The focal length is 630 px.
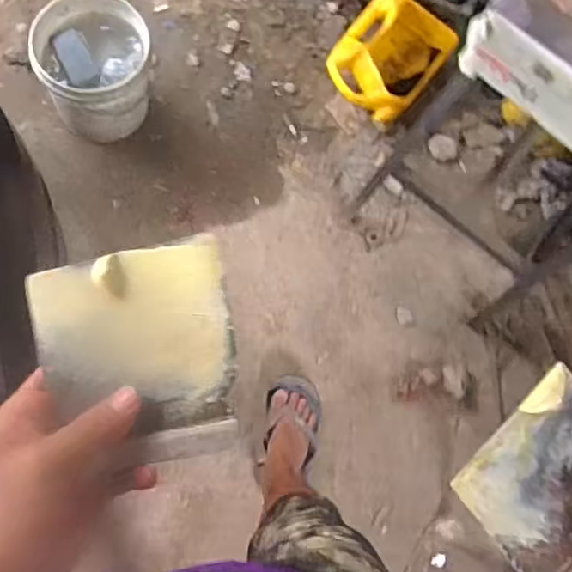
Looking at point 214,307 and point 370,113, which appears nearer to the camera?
point 214,307

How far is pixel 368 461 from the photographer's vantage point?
1.423m

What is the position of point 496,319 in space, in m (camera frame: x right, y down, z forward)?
(0.476, 0.076, 1.493)

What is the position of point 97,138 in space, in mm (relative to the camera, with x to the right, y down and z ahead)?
(-450, -350, 1457)

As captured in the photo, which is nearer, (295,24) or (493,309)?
(493,309)

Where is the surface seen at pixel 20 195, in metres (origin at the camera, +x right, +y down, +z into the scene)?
(-0.398, -0.136, 0.905)

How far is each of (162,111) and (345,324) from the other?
0.690 metres

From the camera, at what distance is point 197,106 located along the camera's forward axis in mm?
1581

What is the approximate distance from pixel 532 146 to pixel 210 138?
797 millimetres

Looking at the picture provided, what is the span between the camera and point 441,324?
1523 millimetres

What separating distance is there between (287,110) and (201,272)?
4.380 ft

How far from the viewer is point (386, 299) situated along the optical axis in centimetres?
152.1

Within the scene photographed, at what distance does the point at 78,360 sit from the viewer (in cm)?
35.1

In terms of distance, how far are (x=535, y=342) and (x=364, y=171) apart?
55.7cm

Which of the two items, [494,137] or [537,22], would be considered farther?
[494,137]

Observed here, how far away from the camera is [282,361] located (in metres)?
1.453

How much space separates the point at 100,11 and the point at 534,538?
4.501ft

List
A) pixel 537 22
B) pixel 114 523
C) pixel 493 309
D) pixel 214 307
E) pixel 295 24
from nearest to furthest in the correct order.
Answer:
pixel 214 307
pixel 537 22
pixel 114 523
pixel 493 309
pixel 295 24

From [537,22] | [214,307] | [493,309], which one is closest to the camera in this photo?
[214,307]

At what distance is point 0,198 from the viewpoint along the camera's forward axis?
0.878m

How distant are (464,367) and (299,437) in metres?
0.430

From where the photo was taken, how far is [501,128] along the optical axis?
1.656 metres

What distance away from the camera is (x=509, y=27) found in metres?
0.879
